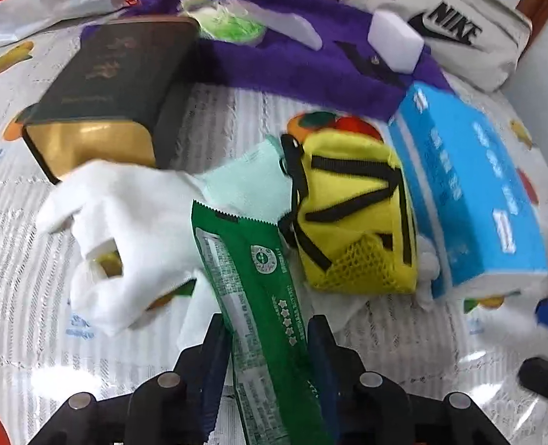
Prompt: Camera distance of the blue tissue pack near (469, 181)? I need it in centimetres.
Response: I'd estimate 15.6 centimeters.

Prompt: Give me the depth of the green foil packet near (259, 328). I need it in centimetres.
Response: It's roughly 11.6 centimeters from the lens.

Prompt: Give me the range from the camera to point (217, 180). I need it in centimetres.
Response: Looks like 17.9 centimeters.

Prompt: Give the depth of the white cloth near (127, 220) relative to the camera. I need it in centimetres.
Response: About 12.7 centimeters.

